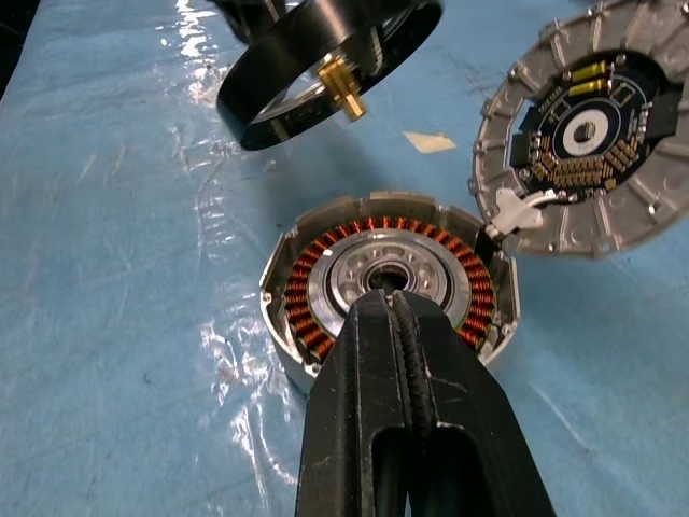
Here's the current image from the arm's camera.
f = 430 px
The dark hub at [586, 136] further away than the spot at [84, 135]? No.
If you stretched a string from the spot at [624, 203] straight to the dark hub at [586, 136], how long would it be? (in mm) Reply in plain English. Between the spot at [624, 203] and the dark hub at [586, 136], the distance is 29mm.
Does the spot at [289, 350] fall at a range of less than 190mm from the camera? Yes.
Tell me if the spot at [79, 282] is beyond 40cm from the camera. No.
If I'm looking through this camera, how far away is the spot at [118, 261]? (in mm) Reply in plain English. From the lens, the spot at [118, 261] is about 208mm away.
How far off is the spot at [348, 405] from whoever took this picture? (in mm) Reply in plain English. The depth of the spot at [348, 405] is 64mm.
